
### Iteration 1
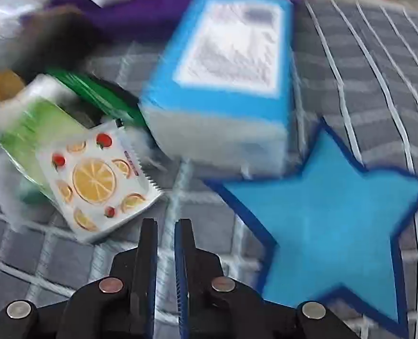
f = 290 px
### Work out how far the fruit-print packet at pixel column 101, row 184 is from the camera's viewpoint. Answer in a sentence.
Measured from the camera, the fruit-print packet at pixel column 101, row 184 is 0.180 meters away.

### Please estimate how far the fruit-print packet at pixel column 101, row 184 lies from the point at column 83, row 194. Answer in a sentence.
The distance of the fruit-print packet at pixel column 101, row 184 from the point at column 83, row 194 is about 0.014 meters.


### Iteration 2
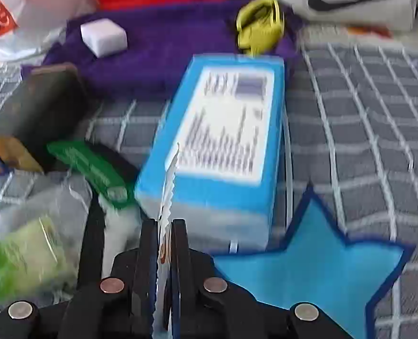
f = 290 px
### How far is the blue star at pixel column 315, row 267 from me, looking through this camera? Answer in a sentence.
From the look of it, the blue star at pixel column 315, row 267 is 0.194 meters from the camera.

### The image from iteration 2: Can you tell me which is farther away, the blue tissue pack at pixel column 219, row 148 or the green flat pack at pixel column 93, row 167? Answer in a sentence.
Between the blue tissue pack at pixel column 219, row 148 and the green flat pack at pixel column 93, row 167, the one lying at greater depth is the green flat pack.

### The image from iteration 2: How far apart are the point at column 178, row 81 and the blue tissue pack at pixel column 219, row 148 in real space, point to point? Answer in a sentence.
The distance of the point at column 178, row 81 from the blue tissue pack at pixel column 219, row 148 is about 0.134 meters.

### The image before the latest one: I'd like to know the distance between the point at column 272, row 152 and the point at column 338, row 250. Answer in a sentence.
The segment joining the point at column 272, row 152 and the point at column 338, row 250 has a length of 0.075 meters.

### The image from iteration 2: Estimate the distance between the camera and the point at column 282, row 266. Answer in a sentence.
The range from the camera to the point at column 282, row 266 is 0.199 meters.

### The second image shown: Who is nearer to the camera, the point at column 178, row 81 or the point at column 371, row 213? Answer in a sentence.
For the point at column 178, row 81 versus the point at column 371, row 213, closer to the camera is the point at column 371, row 213.

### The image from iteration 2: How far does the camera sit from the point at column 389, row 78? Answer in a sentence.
The distance between the lens and the point at column 389, row 78 is 0.312 meters.

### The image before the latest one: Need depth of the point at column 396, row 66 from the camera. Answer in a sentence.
Seen from the camera, the point at column 396, row 66 lies at a depth of 0.255 meters.

